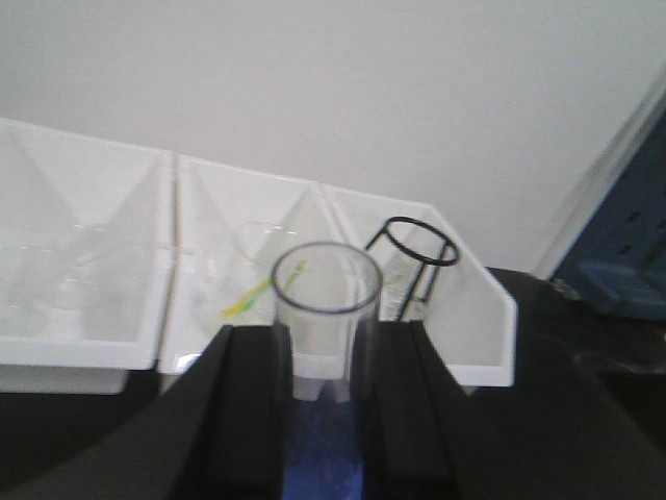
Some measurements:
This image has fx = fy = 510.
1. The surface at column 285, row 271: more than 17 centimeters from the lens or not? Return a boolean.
False
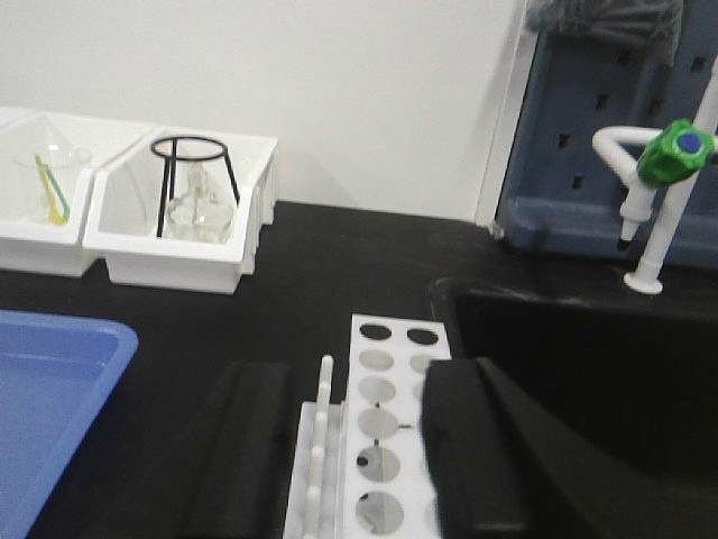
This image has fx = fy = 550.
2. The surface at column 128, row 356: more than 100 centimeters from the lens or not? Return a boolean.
False
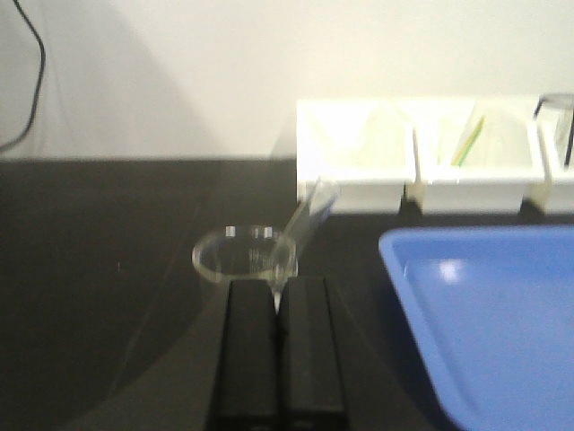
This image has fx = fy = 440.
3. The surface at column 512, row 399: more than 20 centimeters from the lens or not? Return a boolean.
True
